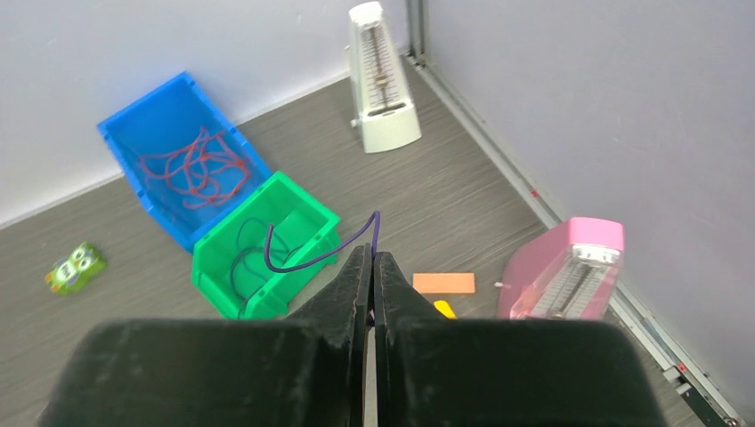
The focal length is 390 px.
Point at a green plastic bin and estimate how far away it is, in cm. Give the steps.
Position in the image: (279, 205)
Endpoints: (213, 305), (318, 201)
Span in pixels = sqrt((318 - 213)^2 + (305 - 201)^2) = 148 px
True span ≈ 18.4 cm
Depth = focal length * true span / span in pixels = 390 * 18.4 / 148 = 48.5 cm
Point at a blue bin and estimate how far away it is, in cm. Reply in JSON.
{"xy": [153, 128], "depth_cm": 60.0}
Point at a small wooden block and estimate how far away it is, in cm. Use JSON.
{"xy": [428, 282], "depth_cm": 47.9}
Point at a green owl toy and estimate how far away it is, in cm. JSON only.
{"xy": [77, 267], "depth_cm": 55.3}
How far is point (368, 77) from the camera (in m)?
0.515
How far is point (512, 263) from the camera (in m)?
0.445
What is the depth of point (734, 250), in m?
0.333
